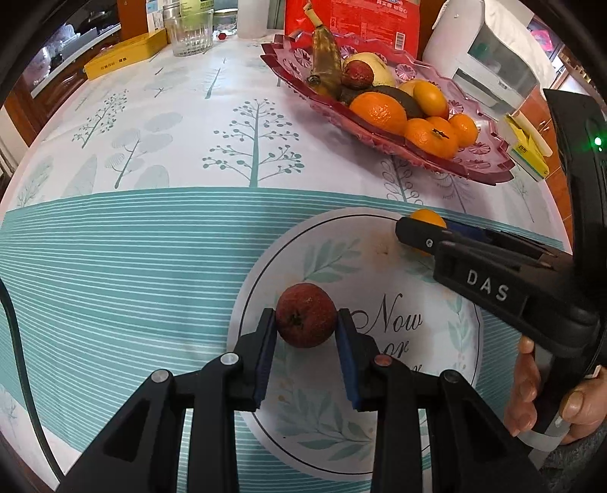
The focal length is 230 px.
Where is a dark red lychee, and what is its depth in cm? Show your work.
Location: (305, 321)
Edge pixels: (306, 282), (306, 348)
Apparent size = 348 − 282 = 66 px
True size ≈ 3.3 cm
Depth = focal length × true size / apparent size = 230 × 3.3 / 66 = 11.5 cm
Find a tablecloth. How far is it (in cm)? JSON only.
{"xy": [113, 265], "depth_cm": 12.9}
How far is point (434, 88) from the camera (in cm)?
15.0
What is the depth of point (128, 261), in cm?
13.3
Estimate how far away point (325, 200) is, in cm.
17.3
